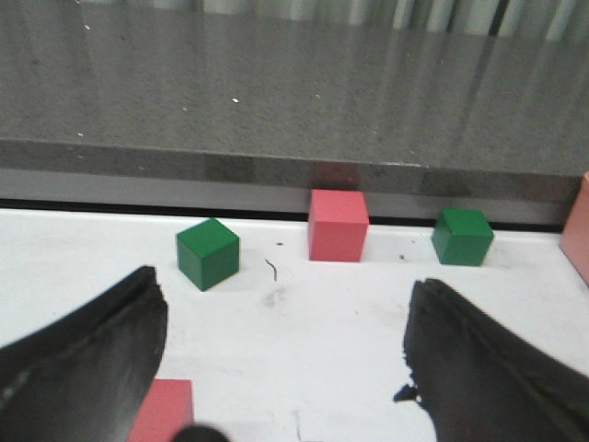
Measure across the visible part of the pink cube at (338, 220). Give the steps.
Real size ~ 8.0 cm
Edge pixels: (338, 191), (338, 261)
Size in pixels = 261 - 191 = 70 px
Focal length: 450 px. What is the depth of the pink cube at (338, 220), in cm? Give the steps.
Distance from the camera = focal length * real size / size in pixels = 450 * 8.0 / 70 = 51.4 cm
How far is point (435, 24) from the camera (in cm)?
106.6
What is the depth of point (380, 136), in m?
0.579
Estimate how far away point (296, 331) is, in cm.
43.5
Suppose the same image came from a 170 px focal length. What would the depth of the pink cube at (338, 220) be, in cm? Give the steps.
Distance from the camera = focal length * real size / size in pixels = 170 * 8.0 / 70 = 19.4 cm
